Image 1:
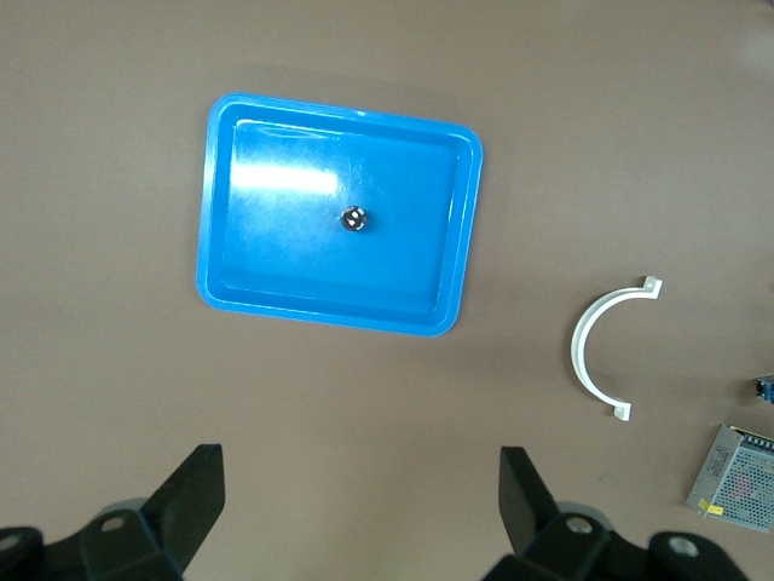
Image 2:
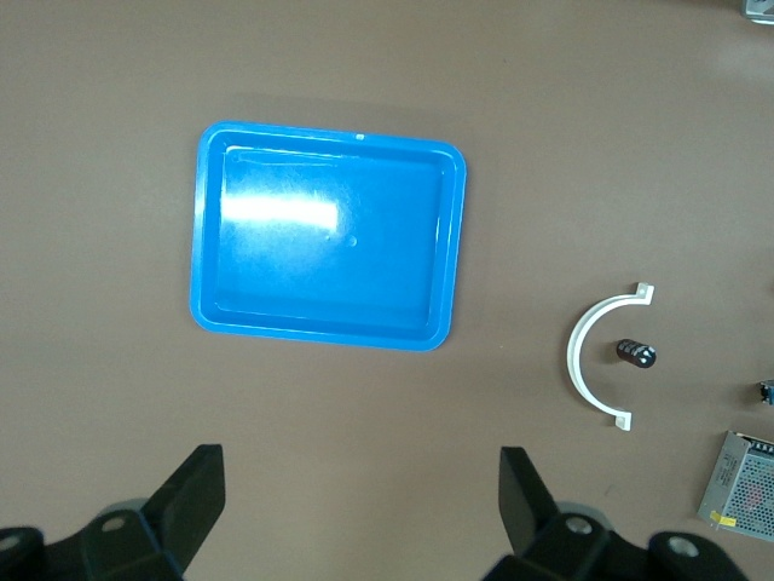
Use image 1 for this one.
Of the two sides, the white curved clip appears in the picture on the right.
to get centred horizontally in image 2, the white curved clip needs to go left.
